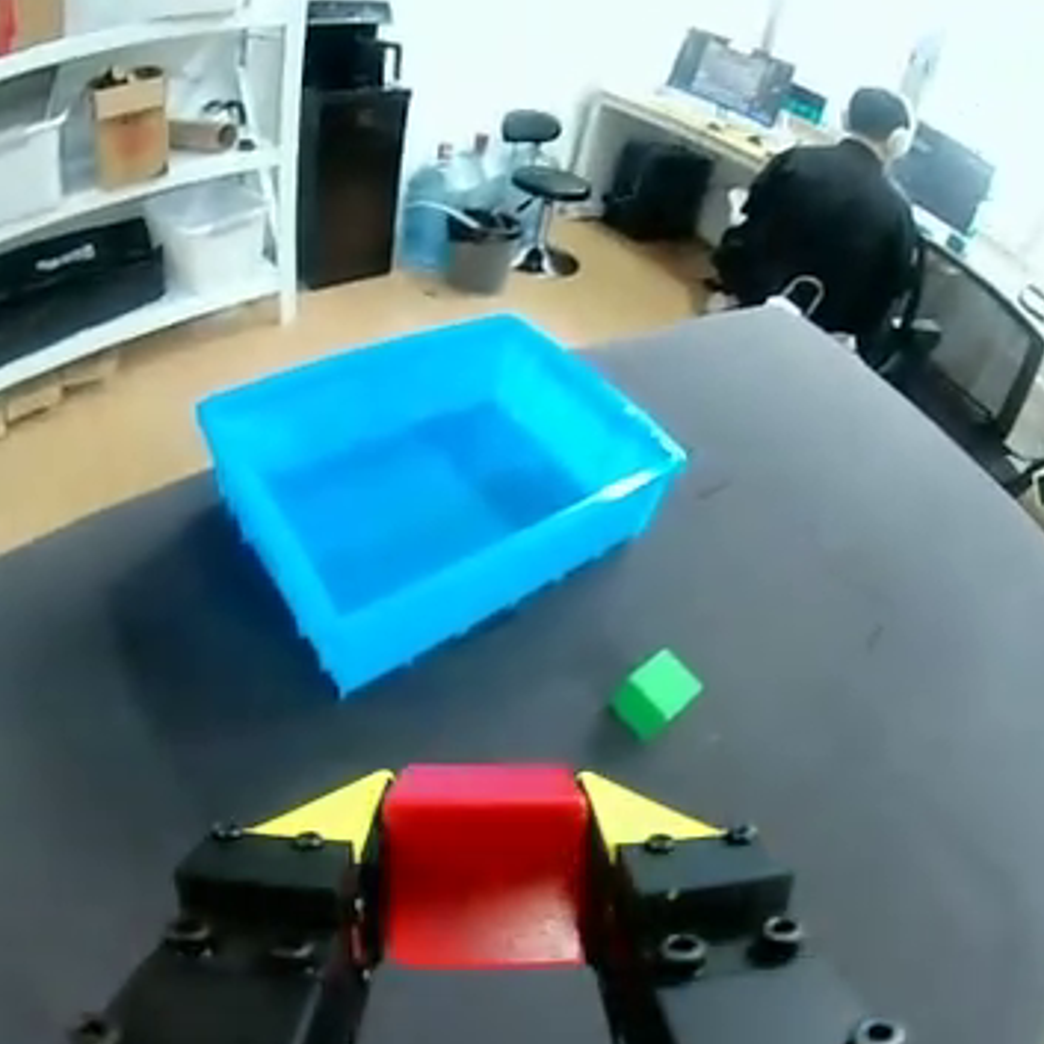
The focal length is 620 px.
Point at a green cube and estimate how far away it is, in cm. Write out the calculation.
Location: (661, 690)
Edge pixels: (622, 726), (685, 663)
Span in pixels = sqrt((685 - 622)^2 + (726 - 663)^2) = 89 px
Physical span: about 4.5 cm
Depth = focal length * physical span / span in pixels = 620 * 4.5 / 89 = 31.3 cm
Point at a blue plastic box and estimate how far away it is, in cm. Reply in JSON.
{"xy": [433, 489], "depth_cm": 38.5}
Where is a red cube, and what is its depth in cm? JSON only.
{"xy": [477, 868], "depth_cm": 9.0}
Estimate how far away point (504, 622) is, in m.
0.336
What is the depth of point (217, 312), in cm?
171.9
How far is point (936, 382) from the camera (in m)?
1.259
